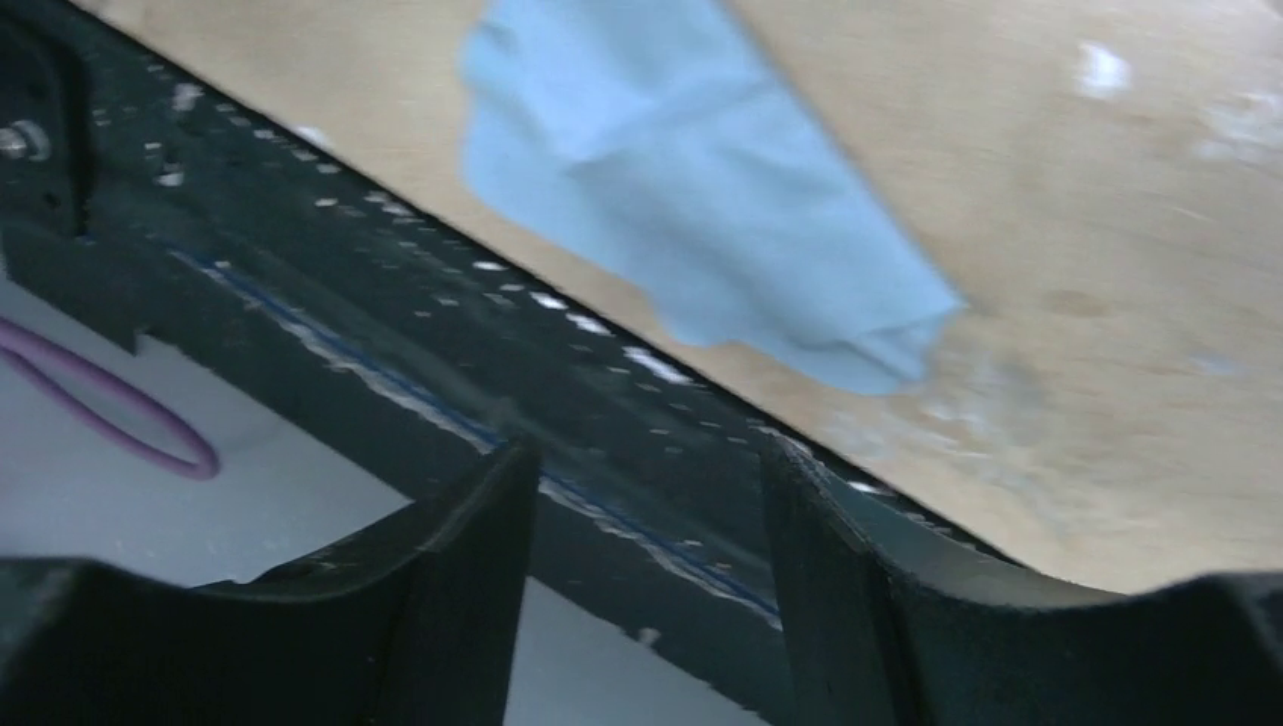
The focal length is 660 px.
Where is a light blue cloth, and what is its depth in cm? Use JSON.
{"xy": [698, 182], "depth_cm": 15.4}
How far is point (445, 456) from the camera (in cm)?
23.2
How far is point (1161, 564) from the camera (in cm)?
17.1
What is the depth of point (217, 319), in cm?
24.1
